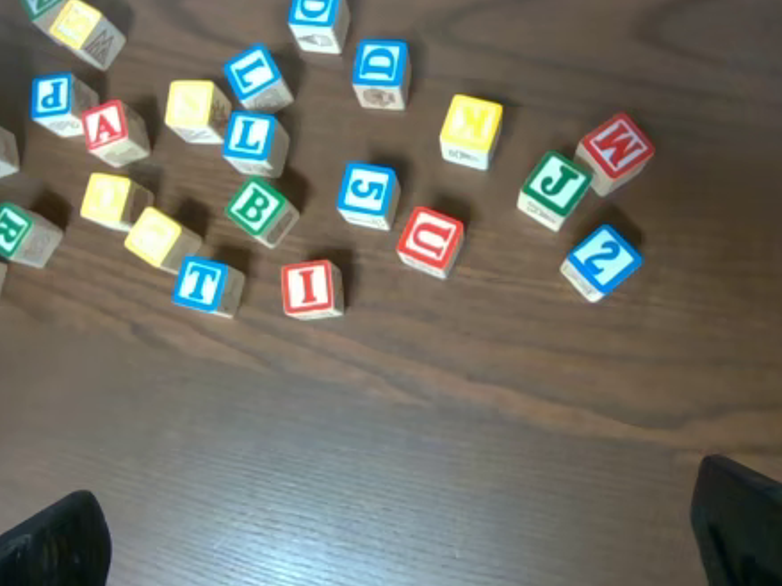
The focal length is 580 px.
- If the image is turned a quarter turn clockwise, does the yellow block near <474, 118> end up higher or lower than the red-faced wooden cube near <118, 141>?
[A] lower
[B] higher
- [A] lower
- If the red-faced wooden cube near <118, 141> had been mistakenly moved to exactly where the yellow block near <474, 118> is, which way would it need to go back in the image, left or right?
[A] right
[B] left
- [B] left
